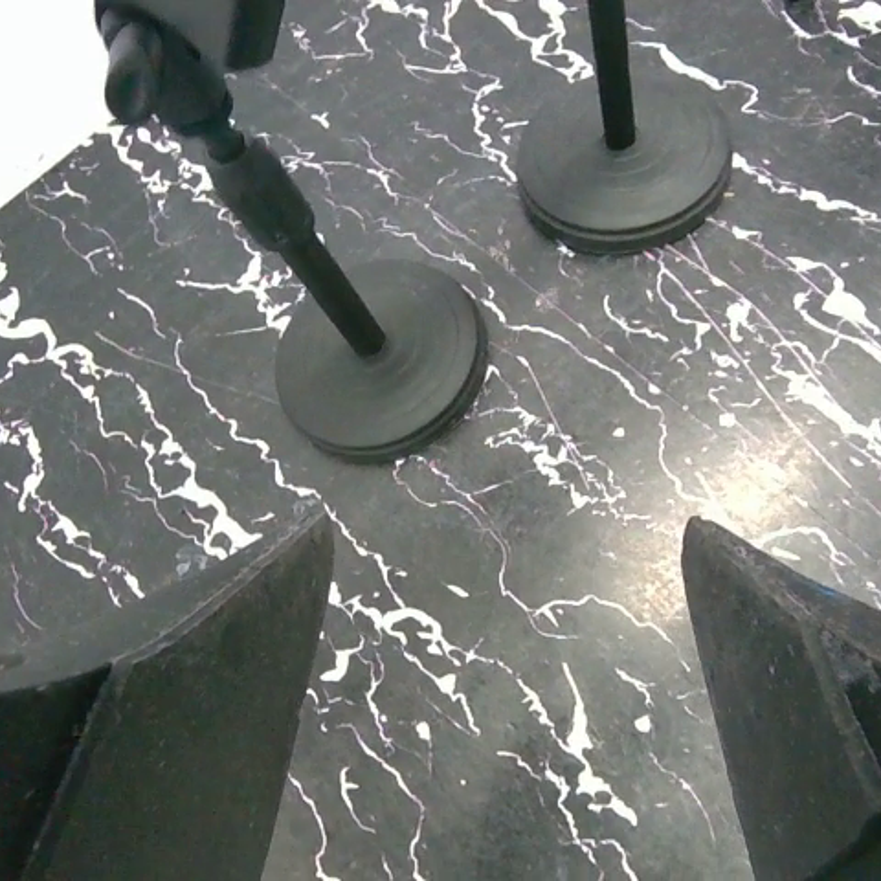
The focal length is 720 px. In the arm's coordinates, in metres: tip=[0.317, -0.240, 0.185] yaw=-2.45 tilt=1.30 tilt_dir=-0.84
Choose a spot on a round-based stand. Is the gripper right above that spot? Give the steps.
Round-based stand: pixel (375, 408)
Spot straight below the gripper: (577, 652)
Offset right in the picture ~ -0.091 m
Offset up in the picture ~ 0.113 m
Picture right, in the arm's axes = (cos(yaw), sin(yaw)) = (cos(-2.45), sin(-2.45)) = (-0.770, -0.638)
Picture up, in the arm's axes = (-sin(yaw), cos(yaw)) = (0.638, -0.770)
Move = offset right * picture right + offset up * picture up = -0.091 * (-0.770, -0.638) + 0.113 * (0.638, -0.770) = (0.142, -0.029) m
New position = tip + move = (0.317, -0.240) + (0.142, -0.029) = (0.459, -0.269) m
Distance to move = sqrt(0.142**2 + (-0.029)**2) = 0.145 m
Lined up (within 0.02 m)? 0.145 >= 0.02, so no
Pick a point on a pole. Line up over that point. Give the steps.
Pole: pixel (615, 63)
Spot straight below the gripper: (577, 652)
Offset right in the picture ~ 0.034 m
Offset up in the picture ~ 0.246 m
Picture right, in the arm's axes = (cos(yaw), sin(yaw)) = (cos(-2.45), sin(-2.45)) = (-0.770, -0.638)
Picture up, in the arm's axes = (-sin(yaw), cos(yaw)) = (0.638, -0.770)
Move = offset right * picture right + offset up * picture up = 0.034 * (-0.770, -0.638) + 0.246 * (0.638, -0.770) = (0.131, -0.211) m
New position = tip + move = (0.317, -0.240) + (0.131, -0.211) = (0.448, -0.451) m
Distance to move = sqrt(0.131**2 + (-0.211)**2) = 0.248 m
Lined up already (within 0.02 m)? 0.248 >= 0.02, so no
